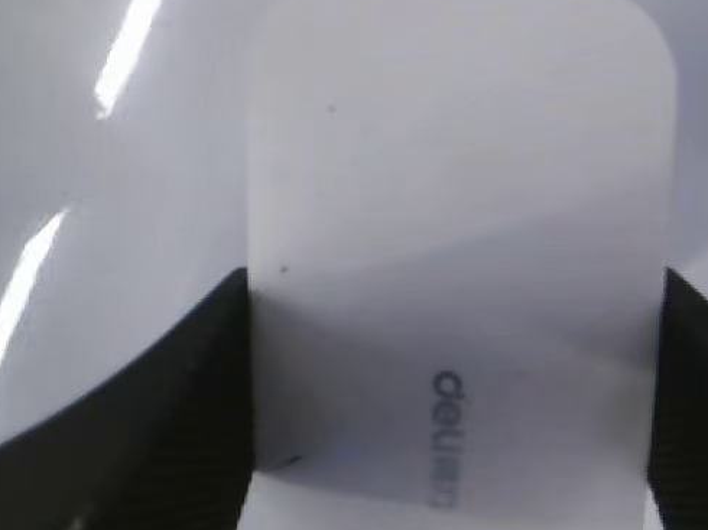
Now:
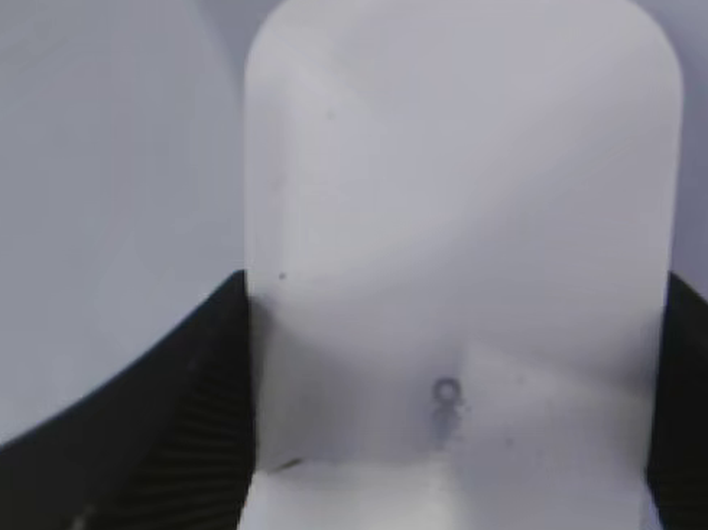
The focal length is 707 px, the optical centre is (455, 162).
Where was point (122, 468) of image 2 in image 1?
on the gripper
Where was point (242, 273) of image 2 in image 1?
on the gripper
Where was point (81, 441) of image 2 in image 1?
on the gripper
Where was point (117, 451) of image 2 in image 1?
on the gripper
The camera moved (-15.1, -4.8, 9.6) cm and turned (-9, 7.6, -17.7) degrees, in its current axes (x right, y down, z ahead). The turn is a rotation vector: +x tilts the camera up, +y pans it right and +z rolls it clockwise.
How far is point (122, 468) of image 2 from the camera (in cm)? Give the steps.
Same point in image 1: it moves with the camera, so can't triangulate
Depth ≈ 6.7 cm
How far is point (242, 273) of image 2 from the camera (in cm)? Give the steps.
Same point in image 1: it moves with the camera, so can't triangulate
Depth ≈ 11.1 cm
